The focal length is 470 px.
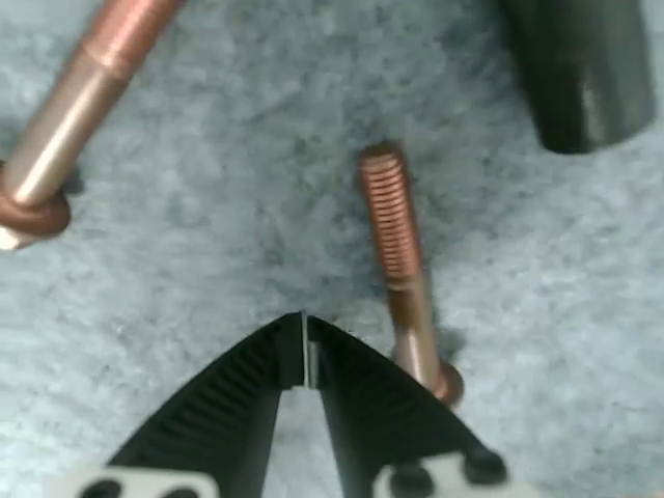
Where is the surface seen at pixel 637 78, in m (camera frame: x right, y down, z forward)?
(0.048, -0.026, 0.072)

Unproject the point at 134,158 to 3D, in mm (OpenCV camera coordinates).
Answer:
(-41, -19, 99)

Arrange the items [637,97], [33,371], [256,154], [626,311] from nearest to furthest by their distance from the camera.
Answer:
[637,97]
[256,154]
[626,311]
[33,371]

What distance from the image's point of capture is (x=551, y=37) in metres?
0.07

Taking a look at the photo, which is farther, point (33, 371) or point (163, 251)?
point (33, 371)

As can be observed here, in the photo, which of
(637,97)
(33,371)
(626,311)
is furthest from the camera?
(33,371)

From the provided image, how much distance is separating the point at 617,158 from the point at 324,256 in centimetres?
6.5

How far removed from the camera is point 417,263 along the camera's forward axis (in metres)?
0.10

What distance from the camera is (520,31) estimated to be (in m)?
0.07

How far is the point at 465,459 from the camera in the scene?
0.259 feet

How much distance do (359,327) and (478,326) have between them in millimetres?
31

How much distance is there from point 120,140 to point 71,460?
133 mm

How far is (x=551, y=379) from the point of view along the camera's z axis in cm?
13.3

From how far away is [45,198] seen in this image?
0.309ft

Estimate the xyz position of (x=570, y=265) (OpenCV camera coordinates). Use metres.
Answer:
(0.056, 0.004, 0.110)

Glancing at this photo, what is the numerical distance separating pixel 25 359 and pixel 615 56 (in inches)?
6.36

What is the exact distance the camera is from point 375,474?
79 mm

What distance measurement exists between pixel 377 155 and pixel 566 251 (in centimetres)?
5.2

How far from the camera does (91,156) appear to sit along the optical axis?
10.0cm

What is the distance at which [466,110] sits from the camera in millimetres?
90

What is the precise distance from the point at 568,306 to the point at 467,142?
0.175ft

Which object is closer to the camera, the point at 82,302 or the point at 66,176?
the point at 66,176

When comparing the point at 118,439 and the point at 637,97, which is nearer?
the point at 637,97
